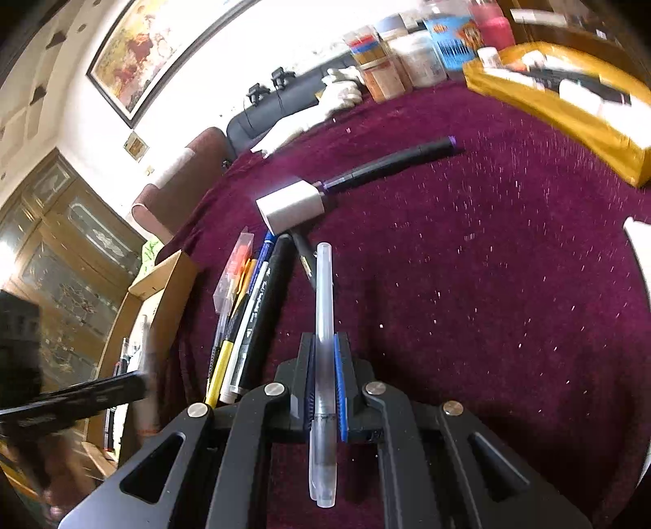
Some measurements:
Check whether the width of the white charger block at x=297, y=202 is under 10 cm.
yes
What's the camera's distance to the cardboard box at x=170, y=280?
26.1 cm
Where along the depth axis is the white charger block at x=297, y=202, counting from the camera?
22.6 cm
